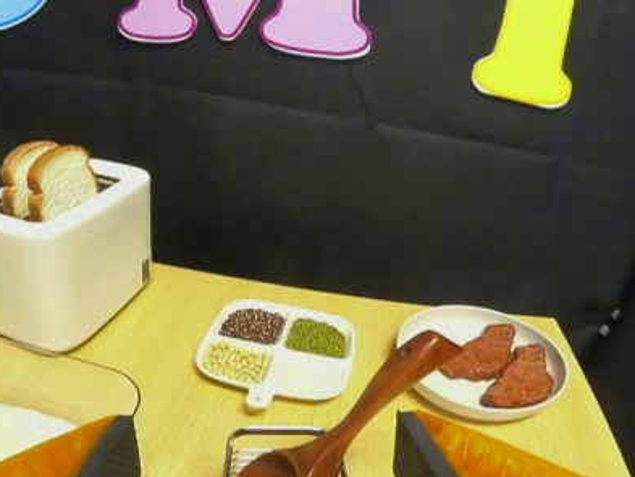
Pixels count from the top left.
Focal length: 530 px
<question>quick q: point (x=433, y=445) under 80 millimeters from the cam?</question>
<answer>No</answer>
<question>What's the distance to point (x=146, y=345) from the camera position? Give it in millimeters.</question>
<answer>534 millimeters or so.</answer>
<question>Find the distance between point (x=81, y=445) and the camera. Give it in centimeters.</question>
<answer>About 12 centimeters.</answer>
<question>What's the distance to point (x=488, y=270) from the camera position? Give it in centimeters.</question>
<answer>Approximately 83 centimeters.</answer>
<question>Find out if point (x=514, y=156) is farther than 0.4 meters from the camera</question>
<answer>Yes</answer>
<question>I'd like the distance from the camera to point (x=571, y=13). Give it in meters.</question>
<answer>Point (x=571, y=13) sits about 0.64 meters away.</answer>
